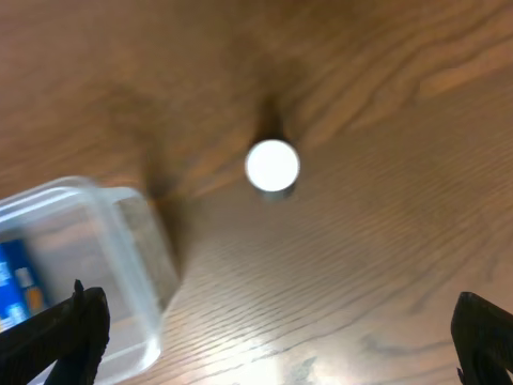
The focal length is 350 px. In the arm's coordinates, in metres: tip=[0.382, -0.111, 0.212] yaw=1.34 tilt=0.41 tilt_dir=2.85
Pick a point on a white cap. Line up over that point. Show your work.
White cap: at (273, 160)
Where the gripper would land: (274, 225)
Gap right in the picture ≈ -0.003 m
Gap up in the picture ≈ 0.051 m
Picture right, in the arm's axes = (cos(yaw), sin(yaw)) = (cos(1.34), sin(1.34)) = (0.229, 0.973)
Picture up, in the arm's axes = (-sin(yaw), cos(yaw)) = (-0.973, 0.229)
Move = gap right · picture right + gap up · picture up = -0.003 · (0.229, 0.973) + 0.051 · (-0.973, 0.229) = (-0.050, 0.009) m
Target = tip + move = (0.382, -0.111) + (-0.050, 0.009) = (0.332, -0.102) m
Length of the move = √((-0.050)² + 0.009²) = 0.051 m
Lined up before moving (within 0.02 m)? 0.051 ≥ 0.02, so no
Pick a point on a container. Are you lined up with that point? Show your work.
Container: at (63, 217)
Where the gripper would land: (274, 225)
Gap right in the picture ≈ -0.189 m
Gap up in the picture ≈ 0.006 m
Picture right, in the arm's axes = (cos(yaw), sin(yaw)) = (cos(1.34), sin(1.34)) = (0.229, 0.973)
Picture up, in the arm's axes = (-sin(yaw), cos(yaw)) = (-0.973, 0.229)
Move = gap right · picture right + gap up · picture up = -0.189 · (0.229, 0.973) + 0.006 · (-0.973, 0.229) = (-0.049, -0.183) m
Target = tip + move = (0.382, -0.111) + (-0.049, -0.183) = (0.333, -0.294) m
Length of the move = √((-0.049)² + (-0.183)²) = 0.189 m
Lined up (within 0.02 m)? 0.189 ≥ 0.02, so no
